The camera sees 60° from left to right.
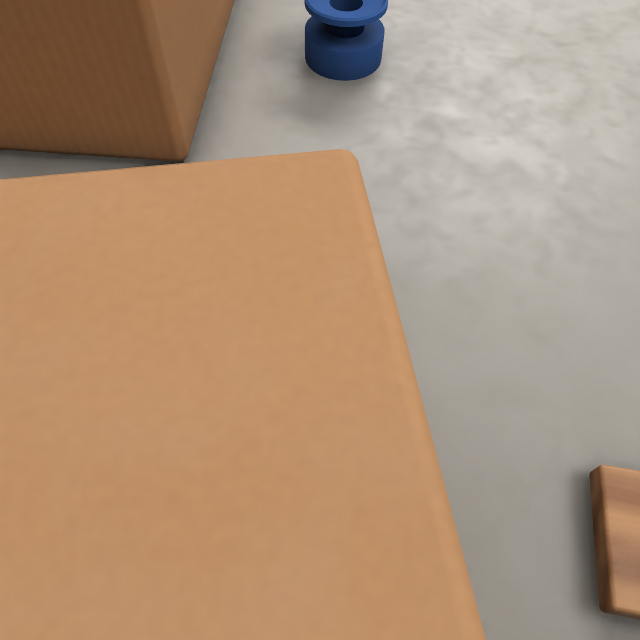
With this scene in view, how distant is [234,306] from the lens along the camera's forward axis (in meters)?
0.221

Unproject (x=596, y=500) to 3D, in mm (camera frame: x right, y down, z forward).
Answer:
(185, 121, 370)

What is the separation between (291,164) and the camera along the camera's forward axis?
265mm

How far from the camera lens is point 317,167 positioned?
26.4cm

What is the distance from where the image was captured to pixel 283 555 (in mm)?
172

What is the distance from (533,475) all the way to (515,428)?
1.39 inches

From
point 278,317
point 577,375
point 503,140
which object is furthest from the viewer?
point 503,140

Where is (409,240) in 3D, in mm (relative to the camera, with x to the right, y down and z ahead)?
(81, -72, 501)

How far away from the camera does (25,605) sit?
0.163 metres

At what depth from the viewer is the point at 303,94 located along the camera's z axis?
61.1cm

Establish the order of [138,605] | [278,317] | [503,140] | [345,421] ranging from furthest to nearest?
[503,140] → [278,317] → [345,421] → [138,605]

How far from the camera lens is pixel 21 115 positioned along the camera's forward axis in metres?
0.510

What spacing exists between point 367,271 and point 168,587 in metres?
0.137

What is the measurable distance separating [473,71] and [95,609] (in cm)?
65.1

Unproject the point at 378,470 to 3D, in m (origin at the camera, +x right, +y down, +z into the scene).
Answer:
(0.020, 0.051, 0.187)

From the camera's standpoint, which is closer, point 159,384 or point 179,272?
point 159,384

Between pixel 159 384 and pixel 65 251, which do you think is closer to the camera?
pixel 159 384

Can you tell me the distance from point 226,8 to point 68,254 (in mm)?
546

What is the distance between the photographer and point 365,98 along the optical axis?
609 mm

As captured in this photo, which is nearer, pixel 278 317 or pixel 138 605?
pixel 138 605

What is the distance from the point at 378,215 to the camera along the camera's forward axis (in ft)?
1.696

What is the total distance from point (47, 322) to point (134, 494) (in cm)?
8.0

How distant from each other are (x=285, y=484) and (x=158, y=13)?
1.333 ft
